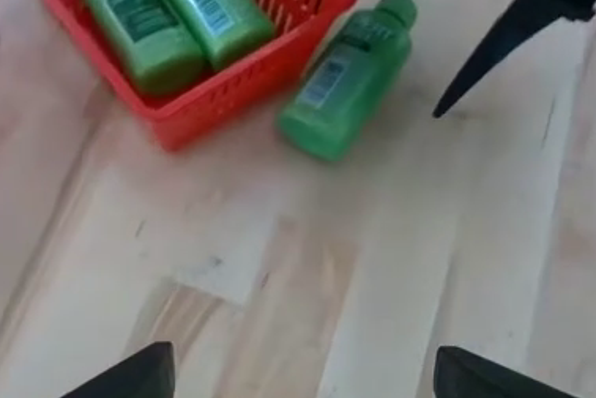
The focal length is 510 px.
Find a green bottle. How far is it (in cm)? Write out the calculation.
Position in the image: (330, 108)
Endpoints: (325, 52), (383, 93)
Span in pixels = sqrt((383 - 325)^2 + (93 - 52)^2) = 71 px
True span: about 3.6 cm
Distance = focal length * true span / span in pixels = 510 * 3.6 / 71 = 25.9 cm
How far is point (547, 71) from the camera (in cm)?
30.8
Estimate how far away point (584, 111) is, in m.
0.304
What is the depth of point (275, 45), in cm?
23.3
